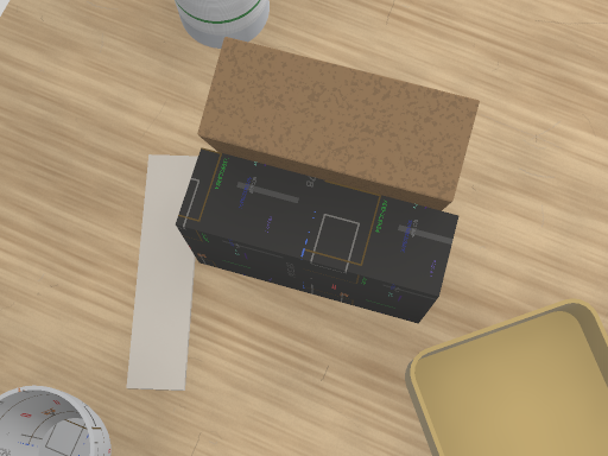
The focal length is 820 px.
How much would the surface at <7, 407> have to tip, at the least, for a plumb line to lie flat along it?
3 degrees

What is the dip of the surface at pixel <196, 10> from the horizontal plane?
90 degrees

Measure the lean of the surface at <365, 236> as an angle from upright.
90 degrees

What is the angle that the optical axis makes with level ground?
74 degrees

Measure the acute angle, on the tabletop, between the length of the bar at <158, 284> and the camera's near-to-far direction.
6 degrees

